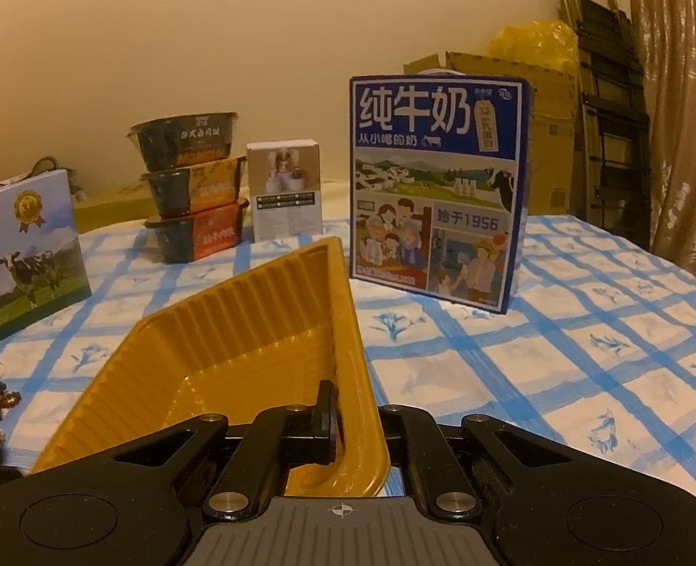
<question>How far into the scene is point (280, 184), counting from the camera?
a. 68.9 cm b. 42.7 cm</question>
<answer>a</answer>
<question>Tell me the distance from the viewpoint to point (551, 195).
a. 194.7 cm b. 91.6 cm</question>
<answer>b</answer>
<question>What's the camera's distance to point (345, 165)?
a. 128.5 cm b. 40.7 cm c. 72.3 cm</question>
<answer>a</answer>
<question>Report the depth value at point (224, 235).
a. 40.5 cm b. 117.2 cm c. 68.9 cm d. 23.8 cm</question>
<answer>c</answer>
<question>Which is nearest the camera out of point (479, 562) and point (397, 128)?
a. point (479, 562) b. point (397, 128)</question>
<answer>a</answer>
<question>what is distance of point (156, 256) to the camera
a. 96.9 cm b. 66.2 cm</question>
<answer>b</answer>
<question>What's the distance between point (280, 184) and point (397, 128)?
a. 15.8 cm b. 30.8 cm</question>
<answer>b</answer>
